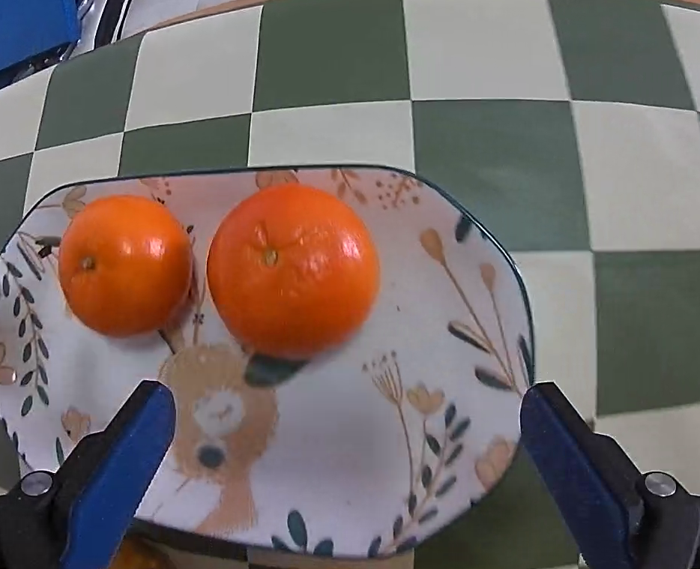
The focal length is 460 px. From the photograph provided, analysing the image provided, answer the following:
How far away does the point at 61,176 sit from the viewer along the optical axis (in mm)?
238

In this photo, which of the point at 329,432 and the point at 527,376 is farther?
the point at 329,432

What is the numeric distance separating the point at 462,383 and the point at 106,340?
17.2cm

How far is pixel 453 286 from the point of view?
0.604ft

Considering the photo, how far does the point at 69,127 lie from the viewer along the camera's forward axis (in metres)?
0.242

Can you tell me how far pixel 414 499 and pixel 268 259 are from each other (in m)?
0.111

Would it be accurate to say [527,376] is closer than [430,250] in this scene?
Yes

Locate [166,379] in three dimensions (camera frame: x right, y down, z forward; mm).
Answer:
(-87, 46, 206)

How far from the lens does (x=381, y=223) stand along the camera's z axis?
0.189 metres

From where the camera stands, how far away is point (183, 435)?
201mm

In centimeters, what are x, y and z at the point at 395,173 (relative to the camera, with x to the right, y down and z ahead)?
(1.8, -4.3, 17.8)

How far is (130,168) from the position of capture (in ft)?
0.755

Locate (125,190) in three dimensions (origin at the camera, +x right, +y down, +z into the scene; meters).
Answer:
(-0.107, -0.044, 0.199)

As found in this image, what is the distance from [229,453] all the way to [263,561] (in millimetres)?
61

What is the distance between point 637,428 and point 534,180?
4.99 inches

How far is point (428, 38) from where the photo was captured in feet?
0.696

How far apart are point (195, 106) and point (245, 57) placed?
0.039 m

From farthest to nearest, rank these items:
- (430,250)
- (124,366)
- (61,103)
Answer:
(61,103)
(124,366)
(430,250)

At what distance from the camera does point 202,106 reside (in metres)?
0.227

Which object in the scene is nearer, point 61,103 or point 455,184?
point 455,184

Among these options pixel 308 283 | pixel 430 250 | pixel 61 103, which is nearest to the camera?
pixel 308 283

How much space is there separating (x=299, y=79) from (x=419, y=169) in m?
0.079

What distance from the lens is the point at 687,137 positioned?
186mm
